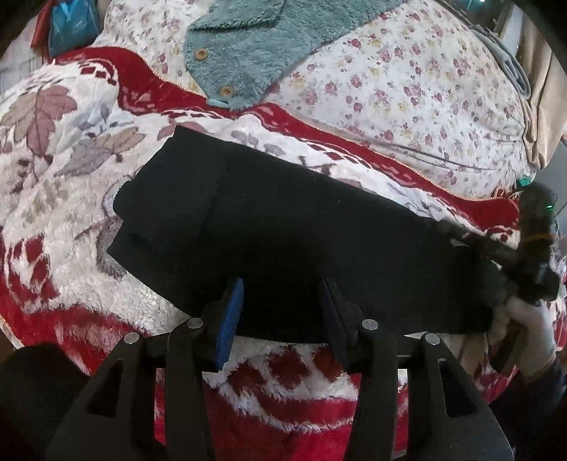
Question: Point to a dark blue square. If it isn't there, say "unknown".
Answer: unknown

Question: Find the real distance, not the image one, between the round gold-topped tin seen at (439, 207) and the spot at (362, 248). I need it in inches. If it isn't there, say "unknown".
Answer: unknown

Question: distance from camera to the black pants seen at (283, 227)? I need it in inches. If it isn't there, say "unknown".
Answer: Around 5.7 inches

